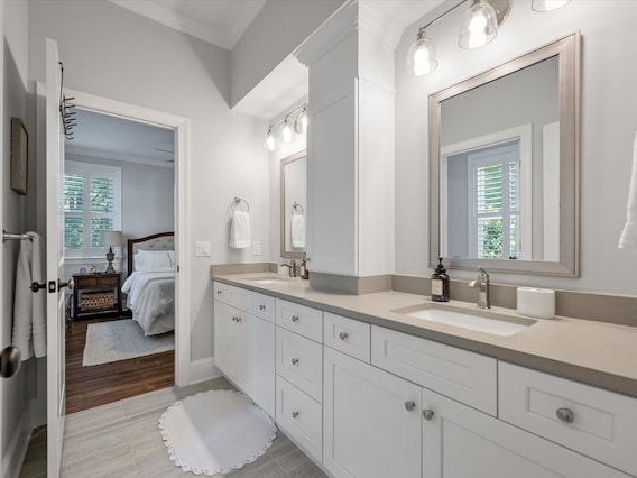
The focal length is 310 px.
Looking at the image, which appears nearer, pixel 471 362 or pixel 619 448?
pixel 619 448

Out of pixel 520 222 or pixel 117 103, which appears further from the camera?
pixel 117 103

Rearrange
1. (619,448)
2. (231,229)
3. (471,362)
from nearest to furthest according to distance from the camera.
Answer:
(619,448), (471,362), (231,229)

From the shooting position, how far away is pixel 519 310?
1261 mm

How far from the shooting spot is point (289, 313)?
5.67ft

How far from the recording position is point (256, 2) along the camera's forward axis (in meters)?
2.36

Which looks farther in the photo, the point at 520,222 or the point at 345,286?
the point at 345,286

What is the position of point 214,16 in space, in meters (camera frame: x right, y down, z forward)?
(-0.84, -1.80, 2.54)

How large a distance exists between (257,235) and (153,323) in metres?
1.93

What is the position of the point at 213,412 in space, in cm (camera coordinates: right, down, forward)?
(-72, 120, 217)

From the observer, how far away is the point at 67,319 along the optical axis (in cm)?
386

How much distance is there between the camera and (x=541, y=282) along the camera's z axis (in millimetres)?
1303

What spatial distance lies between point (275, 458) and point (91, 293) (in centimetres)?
454

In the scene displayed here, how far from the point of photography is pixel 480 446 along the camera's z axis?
92 cm

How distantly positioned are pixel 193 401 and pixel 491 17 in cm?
284

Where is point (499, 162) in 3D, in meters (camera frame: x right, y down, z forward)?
(0.83, -0.35, 1.44)

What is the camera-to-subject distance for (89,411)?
2.21 m

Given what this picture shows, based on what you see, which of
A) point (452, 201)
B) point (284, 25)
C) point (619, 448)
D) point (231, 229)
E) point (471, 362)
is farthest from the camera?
point (231, 229)

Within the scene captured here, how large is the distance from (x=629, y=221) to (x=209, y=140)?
275cm

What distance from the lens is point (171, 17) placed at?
2504 millimetres

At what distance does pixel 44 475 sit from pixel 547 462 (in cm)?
228

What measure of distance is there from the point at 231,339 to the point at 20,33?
2317 mm

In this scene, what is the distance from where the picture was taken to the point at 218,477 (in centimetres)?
158
